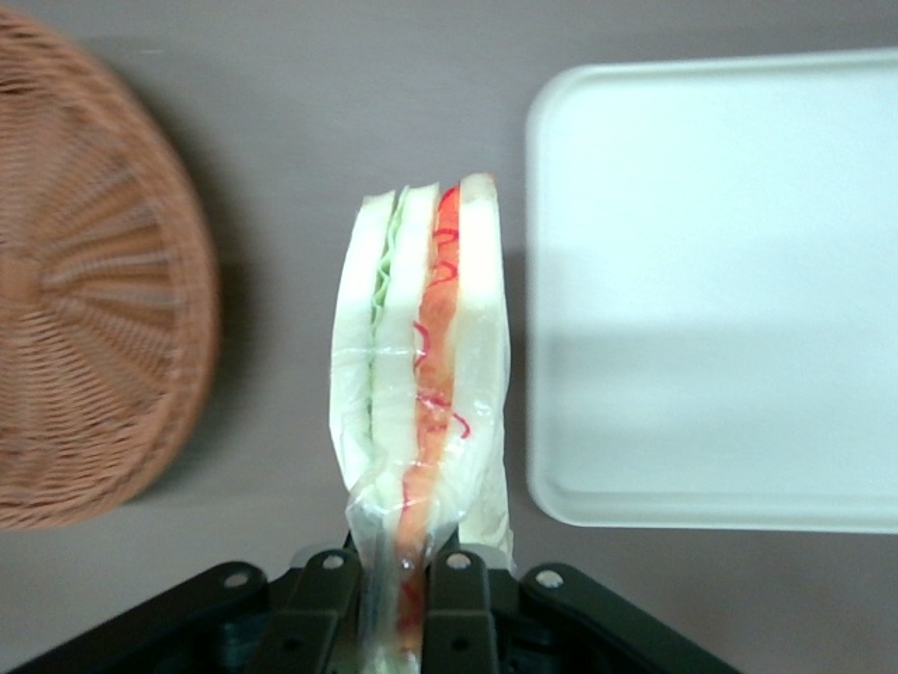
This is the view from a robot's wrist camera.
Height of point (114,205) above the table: 15 millimeters
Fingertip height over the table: 176 millimeters
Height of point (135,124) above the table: 59 millimeters
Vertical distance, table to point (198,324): 59 millimeters
